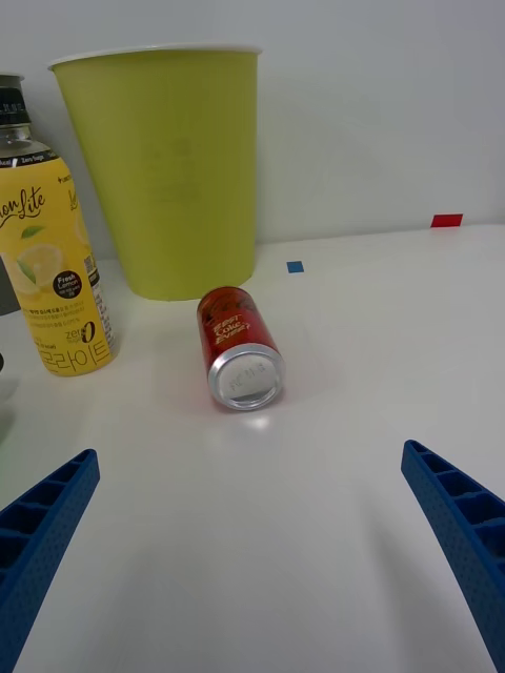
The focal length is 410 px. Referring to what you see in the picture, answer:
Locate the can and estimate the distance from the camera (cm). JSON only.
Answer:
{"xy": [240, 346], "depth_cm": 26.5}

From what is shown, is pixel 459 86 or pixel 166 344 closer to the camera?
pixel 166 344

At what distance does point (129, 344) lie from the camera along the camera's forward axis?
15.08 inches

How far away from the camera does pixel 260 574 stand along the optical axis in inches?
7.49

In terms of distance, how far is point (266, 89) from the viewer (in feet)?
1.655

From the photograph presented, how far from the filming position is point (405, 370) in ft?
1.037

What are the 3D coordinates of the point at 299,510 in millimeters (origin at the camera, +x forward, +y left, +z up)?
(218, -26, -92)

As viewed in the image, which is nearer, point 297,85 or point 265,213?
point 297,85

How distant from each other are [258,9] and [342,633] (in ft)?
1.889

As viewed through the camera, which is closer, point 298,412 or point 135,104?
point 298,412

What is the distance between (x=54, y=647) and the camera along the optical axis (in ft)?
0.559

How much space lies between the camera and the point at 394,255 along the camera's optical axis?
52.6cm

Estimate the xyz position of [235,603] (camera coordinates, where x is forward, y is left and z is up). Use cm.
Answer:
(18.0, 0.7, -11.7)

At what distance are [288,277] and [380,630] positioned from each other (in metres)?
0.377

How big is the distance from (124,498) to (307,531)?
104 millimetres

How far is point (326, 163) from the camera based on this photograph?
55.5 centimetres

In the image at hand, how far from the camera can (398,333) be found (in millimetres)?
362

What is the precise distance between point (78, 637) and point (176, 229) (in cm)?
33.4
